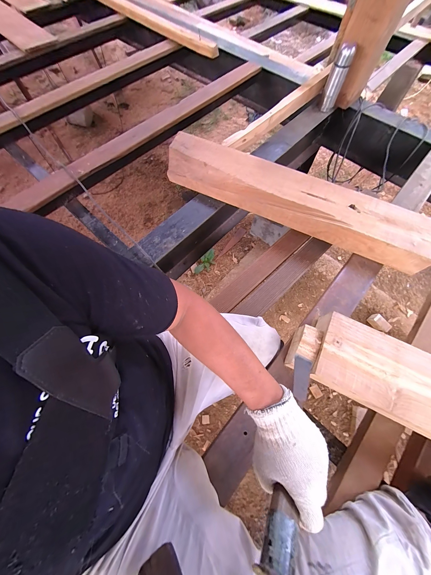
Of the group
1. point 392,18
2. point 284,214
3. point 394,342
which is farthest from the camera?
point 392,18

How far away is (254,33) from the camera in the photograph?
1.84 m

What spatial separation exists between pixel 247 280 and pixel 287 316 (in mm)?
1007

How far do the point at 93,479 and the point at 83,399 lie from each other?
5.7 centimetres

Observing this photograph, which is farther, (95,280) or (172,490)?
(172,490)

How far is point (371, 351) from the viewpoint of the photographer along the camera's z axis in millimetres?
458

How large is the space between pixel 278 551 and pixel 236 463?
229mm

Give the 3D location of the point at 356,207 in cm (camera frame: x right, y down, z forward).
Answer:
(43.4, -24.8, 63.2)

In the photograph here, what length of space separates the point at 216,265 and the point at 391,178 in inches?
46.19

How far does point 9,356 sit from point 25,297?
3.8 cm

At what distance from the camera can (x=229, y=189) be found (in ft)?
2.25

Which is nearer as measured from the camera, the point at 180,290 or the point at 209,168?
the point at 180,290

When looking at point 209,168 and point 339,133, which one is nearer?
point 209,168

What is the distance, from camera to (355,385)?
1.422ft

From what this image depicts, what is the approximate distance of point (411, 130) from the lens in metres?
0.95

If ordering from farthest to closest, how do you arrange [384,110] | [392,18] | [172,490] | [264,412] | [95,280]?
1. [384,110]
2. [392,18]
3. [172,490]
4. [264,412]
5. [95,280]

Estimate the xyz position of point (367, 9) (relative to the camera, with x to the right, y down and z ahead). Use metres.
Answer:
(0.581, -1.062, 0.784)

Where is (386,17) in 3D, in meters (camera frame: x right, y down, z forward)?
(0.655, -1.037, 0.789)

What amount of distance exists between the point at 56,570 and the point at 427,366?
2.123ft

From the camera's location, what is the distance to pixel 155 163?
2.30 metres

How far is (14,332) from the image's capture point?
13.1cm

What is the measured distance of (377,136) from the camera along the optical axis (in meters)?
1.08

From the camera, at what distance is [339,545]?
0.34m
